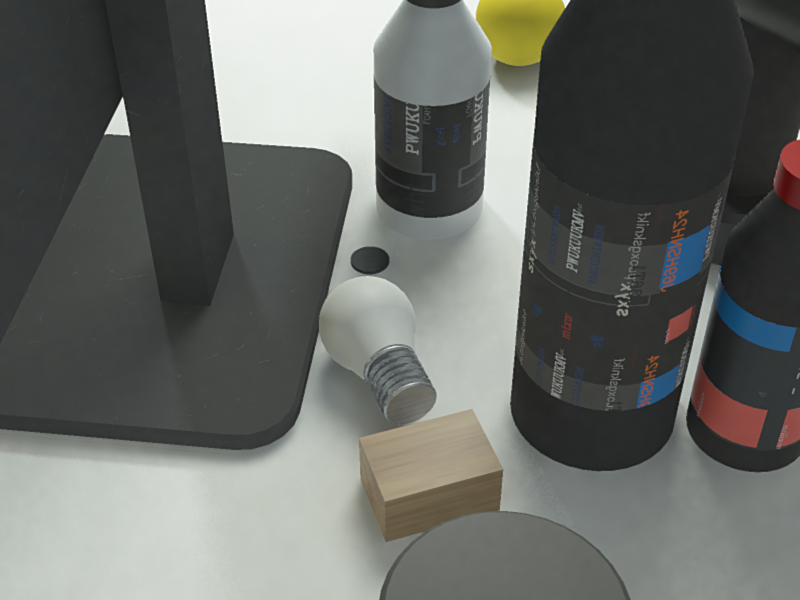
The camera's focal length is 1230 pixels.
Distance of the spot at (458, 482) relative to the block near (429, 473)?

13 millimeters.

Compute the depth of the coin near (369, 260) in camera coordinates.

644 millimeters.

How far is the spot at (273, 540) from where the picture was taken?

517 millimeters.

how far away is the block near (429, 473) from the camera in this shot

508 millimeters.

I'm trying to tell which is farther from the camera, the spot at (291, 205) or the bulb near (378, 345).

The spot at (291, 205).

Which is closer to the camera if you compare the spot at (387, 210) and the spot at (662, 533)?

The spot at (662, 533).

Checking: how far is the coin near (369, 260) from the bulb near (378, 345)?

102 millimeters.

